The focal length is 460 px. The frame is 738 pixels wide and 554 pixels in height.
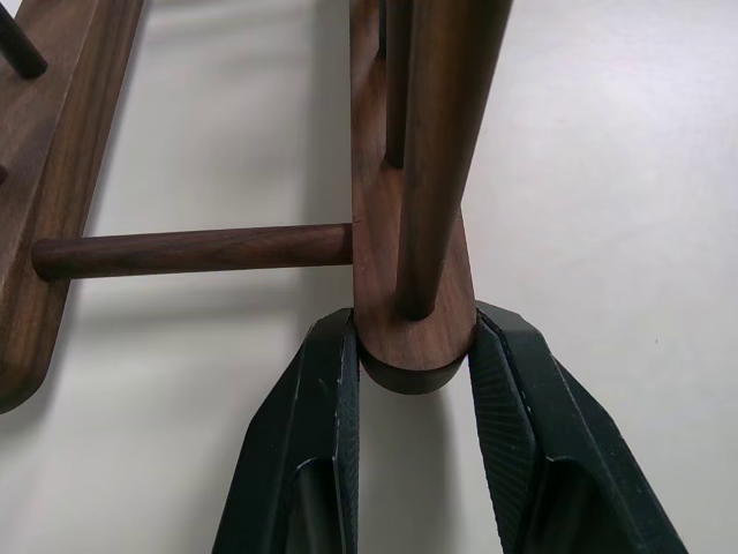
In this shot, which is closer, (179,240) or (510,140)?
(179,240)

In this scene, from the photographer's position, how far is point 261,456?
0.061 meters

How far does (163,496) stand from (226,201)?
8.1cm

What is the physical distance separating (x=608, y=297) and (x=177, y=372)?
4.30 inches

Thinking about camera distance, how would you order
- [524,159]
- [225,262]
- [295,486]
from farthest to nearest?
1. [524,159]
2. [225,262]
3. [295,486]

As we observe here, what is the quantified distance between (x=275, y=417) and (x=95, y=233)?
105 millimetres

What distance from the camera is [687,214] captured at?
0.402 ft

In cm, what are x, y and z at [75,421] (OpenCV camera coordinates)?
(-7.1, 3.4, 10.9)

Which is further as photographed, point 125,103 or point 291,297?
point 125,103

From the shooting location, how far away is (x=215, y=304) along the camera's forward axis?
0.120m

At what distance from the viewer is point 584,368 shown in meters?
0.107

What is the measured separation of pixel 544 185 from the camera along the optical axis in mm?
130

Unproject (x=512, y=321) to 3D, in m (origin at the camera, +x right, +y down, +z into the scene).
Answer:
(0.027, 0.008, 0.085)

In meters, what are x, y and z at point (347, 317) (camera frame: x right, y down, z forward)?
(-0.004, 0.007, 0.090)

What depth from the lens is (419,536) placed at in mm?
93

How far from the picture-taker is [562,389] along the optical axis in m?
0.067

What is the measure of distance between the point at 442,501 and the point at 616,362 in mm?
52

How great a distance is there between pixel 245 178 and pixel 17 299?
0.219 feet

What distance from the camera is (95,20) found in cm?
14.5

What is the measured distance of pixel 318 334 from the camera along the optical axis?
8.3cm

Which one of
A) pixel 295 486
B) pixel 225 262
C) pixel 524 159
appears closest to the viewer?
pixel 295 486

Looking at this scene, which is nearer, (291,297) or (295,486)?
(295,486)

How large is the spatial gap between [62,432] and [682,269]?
0.159 metres
